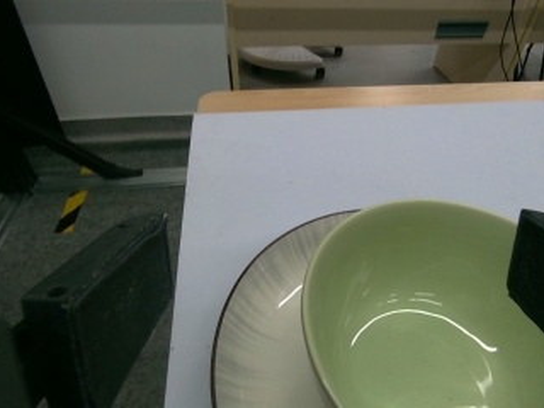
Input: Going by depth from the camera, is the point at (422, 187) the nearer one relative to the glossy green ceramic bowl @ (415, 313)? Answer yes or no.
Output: no
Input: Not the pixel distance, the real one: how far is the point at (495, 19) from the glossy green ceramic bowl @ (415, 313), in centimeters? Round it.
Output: 156 cm
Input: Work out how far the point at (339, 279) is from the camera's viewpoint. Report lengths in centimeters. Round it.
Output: 17 cm
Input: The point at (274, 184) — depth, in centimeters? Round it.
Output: 29 cm
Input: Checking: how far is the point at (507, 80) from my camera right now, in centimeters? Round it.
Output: 150 cm
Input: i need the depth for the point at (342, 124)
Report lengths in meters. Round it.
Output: 0.36 m
